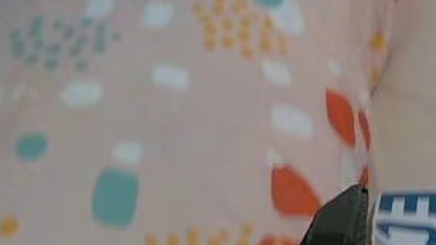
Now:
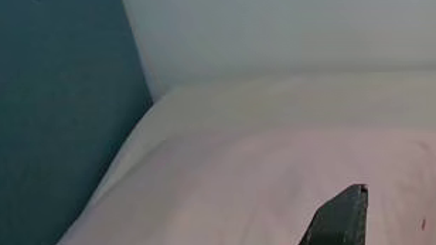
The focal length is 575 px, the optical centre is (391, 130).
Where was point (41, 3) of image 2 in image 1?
out of view
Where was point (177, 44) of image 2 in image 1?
out of view
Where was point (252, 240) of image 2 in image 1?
out of view
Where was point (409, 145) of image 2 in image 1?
out of view
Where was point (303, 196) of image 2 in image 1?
out of view
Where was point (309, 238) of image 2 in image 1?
on the gripper
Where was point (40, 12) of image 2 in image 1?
out of view
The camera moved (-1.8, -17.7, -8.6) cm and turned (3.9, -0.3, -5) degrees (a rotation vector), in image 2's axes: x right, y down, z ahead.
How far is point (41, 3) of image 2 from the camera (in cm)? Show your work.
Match in image 1: out of view, so can't triangulate
Depth by eye ≈ 66.6 cm
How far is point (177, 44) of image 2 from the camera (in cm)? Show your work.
Match in image 1: out of view, so can't triangulate
Depth by eye ≈ 95.7 cm
